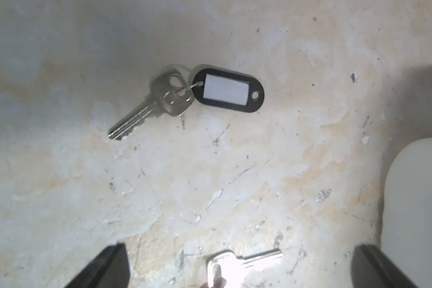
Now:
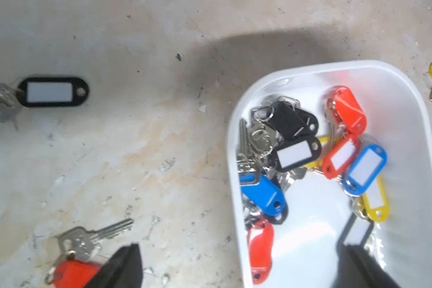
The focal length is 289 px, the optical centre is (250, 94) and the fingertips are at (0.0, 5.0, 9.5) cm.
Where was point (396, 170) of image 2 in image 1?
out of view
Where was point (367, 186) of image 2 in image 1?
out of view
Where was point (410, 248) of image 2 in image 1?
out of view
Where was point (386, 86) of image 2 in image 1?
out of view
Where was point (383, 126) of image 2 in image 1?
out of view
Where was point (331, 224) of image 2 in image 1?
out of view
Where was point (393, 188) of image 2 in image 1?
out of view
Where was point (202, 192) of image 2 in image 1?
[349, 231]
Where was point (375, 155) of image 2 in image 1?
out of view
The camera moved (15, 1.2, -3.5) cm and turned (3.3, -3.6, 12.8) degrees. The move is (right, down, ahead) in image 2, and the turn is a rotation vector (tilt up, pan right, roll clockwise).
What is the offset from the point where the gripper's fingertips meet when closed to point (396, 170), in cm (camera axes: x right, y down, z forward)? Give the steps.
Match in image 1: out of view, so can't triangulate
Estimated depth ≈ 25.6 cm
Right of the camera ≈ 13.0 cm
Down from the camera ≈ 6.3 cm
From the fingertips = (right, down, depth) − fingertips = (13.0, 6.3, 25.6) − (0.0, 5.0, 9.5) = (13.0, 1.3, 16.1) cm
Between the fingers? no
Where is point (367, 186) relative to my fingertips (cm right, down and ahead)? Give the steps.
Match in image 1: out of view, so can't triangulate
Estimated depth ≈ 26.4 cm
Right of the camera ≈ 10.7 cm
Down from the camera ≈ 7.9 cm
From the fingertips = (right, down, depth) − fingertips = (10.7, 7.9, 26.4) − (0.0, 5.0, 9.5) = (10.7, 2.9, 16.9) cm
Between the fingers? no
